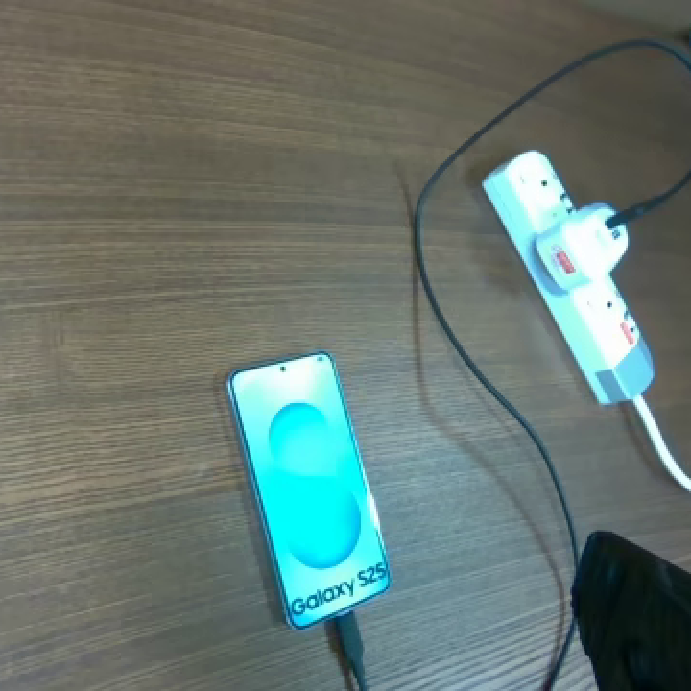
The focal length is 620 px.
The nearer to the camera, of the white adapter @ (571, 250) and the phone @ (288, 409), is the phone.
The overall length of the phone @ (288, 409) works out to one hundred forty-six millimetres.
